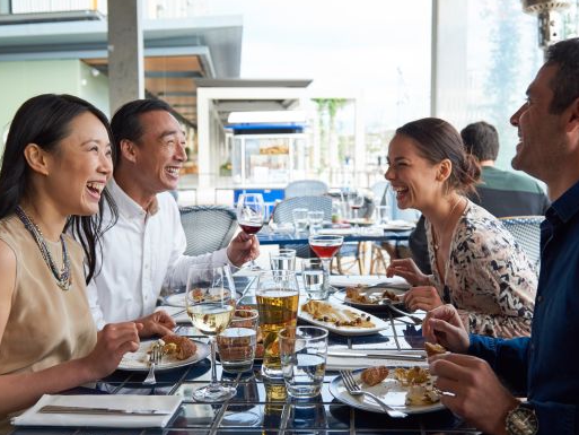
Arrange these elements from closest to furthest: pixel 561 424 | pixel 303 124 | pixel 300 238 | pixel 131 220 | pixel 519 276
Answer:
1. pixel 561 424
2. pixel 519 276
3. pixel 131 220
4. pixel 300 238
5. pixel 303 124

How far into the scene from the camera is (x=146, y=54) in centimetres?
1170

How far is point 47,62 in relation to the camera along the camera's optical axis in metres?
13.4

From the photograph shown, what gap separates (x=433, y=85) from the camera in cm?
630

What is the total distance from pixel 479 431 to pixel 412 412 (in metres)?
0.13

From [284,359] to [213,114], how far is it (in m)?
14.0

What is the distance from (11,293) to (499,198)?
11.1ft

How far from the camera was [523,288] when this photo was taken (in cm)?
210

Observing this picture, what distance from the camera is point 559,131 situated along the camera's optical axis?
134 cm

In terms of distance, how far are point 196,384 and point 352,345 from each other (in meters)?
0.48

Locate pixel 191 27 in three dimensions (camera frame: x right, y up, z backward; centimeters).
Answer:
(-180, 348, -1119)

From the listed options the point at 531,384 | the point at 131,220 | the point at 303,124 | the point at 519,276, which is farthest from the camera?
the point at 303,124

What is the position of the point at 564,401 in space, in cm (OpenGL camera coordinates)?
(54, -36, -116)

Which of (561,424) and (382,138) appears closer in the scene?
(561,424)

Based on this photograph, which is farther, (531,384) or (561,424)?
(531,384)

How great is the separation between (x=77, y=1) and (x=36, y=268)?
1325 cm

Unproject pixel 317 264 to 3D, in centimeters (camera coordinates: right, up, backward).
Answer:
(11, -18, -236)

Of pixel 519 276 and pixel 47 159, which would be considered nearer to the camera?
pixel 47 159

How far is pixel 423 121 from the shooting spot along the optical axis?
264 cm

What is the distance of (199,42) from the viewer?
1193 centimetres

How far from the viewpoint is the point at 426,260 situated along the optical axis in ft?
13.7

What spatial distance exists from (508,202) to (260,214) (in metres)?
1.92

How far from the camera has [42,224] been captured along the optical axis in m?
1.72
